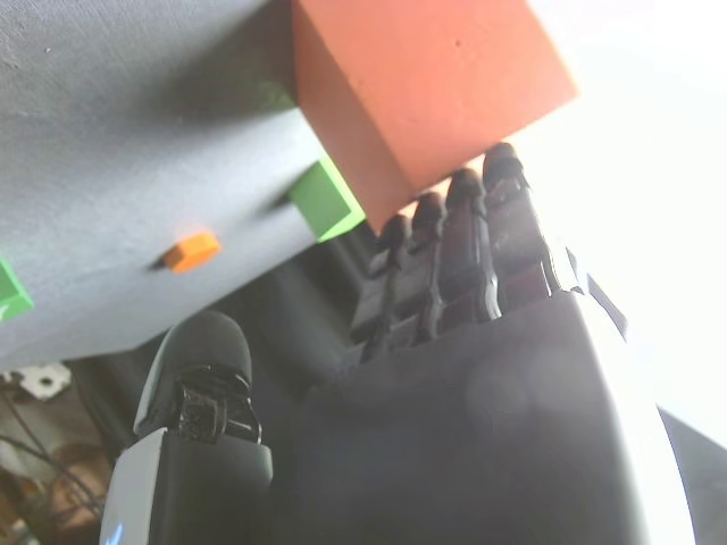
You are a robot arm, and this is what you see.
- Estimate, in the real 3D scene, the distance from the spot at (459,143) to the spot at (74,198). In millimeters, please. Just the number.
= 204
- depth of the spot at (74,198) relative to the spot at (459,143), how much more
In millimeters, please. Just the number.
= 36
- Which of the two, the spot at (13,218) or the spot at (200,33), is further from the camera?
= spot at (13,218)
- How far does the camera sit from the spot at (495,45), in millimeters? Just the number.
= 170
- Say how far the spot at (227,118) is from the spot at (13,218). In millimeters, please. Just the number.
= 120
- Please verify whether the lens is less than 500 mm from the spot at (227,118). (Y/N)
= Y
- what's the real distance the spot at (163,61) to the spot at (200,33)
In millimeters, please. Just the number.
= 20
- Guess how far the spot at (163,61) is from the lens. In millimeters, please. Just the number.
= 154
